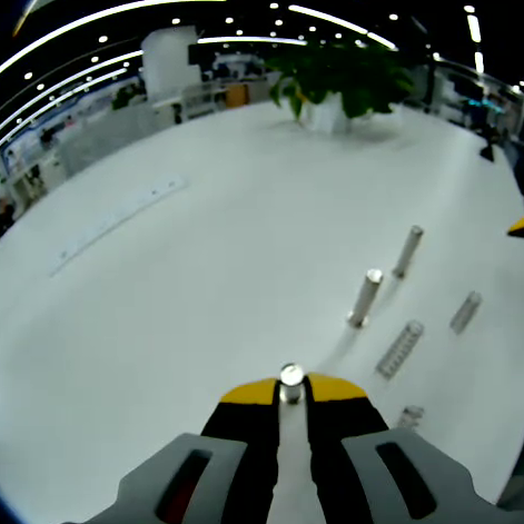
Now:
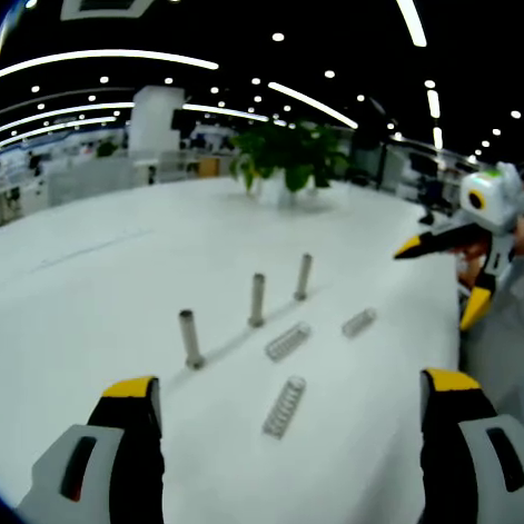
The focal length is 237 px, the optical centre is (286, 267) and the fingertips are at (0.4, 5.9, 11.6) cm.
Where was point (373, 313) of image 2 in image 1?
[477, 297]
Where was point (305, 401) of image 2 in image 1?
[427, 432]
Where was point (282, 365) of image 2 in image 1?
[395, 383]
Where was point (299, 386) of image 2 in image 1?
[418, 416]
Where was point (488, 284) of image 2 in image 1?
out of view
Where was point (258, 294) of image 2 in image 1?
[368, 294]
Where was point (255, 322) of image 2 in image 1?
[357, 321]
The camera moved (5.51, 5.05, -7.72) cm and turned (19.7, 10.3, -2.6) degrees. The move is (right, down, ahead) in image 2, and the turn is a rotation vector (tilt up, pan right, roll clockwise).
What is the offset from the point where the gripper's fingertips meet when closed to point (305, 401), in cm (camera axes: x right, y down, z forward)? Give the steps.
Same point in image 1: (427, 432)
Lens distortion: too large to triangulate
Estimated depth ≈ 16.7 cm
Right of the camera ≈ 1.5 cm
Down from the camera ≈ 10.6 cm
Offset = (right, down, depth) − fingertips = (1.5, 10.6, 16.7) − (0.4, 5.9, 11.6) = (1.1, 4.7, 5.1) cm
Between the fingers? no
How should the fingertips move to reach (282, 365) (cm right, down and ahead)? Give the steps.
Same point in image 1: (395, 383)
Lens distortion: too large to triangulate
Estimated depth ≈ 19.9 cm
Right of the camera ≈ -0.4 cm
Down from the camera ≈ 8.7 cm
Offset = (right, down, depth) − fingertips = (-0.4, 8.7, 19.9) − (0.4, 5.9, 11.6) = (-0.8, 2.8, 8.3) cm
Between the fingers? no
